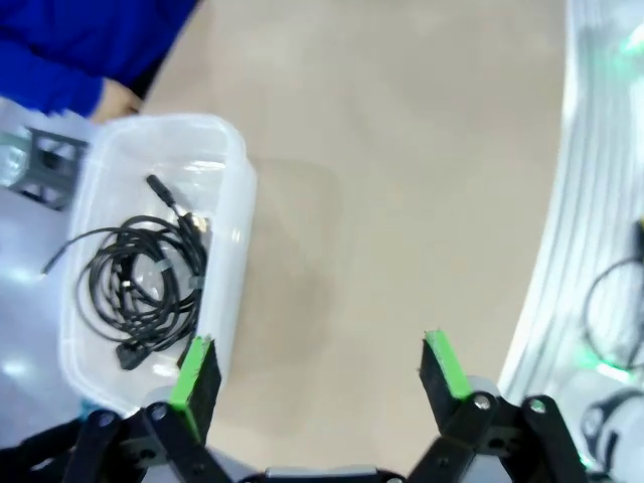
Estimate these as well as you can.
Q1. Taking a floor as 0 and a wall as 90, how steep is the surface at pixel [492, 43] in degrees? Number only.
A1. 0

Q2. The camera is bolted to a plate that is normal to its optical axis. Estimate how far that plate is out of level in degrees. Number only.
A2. 13

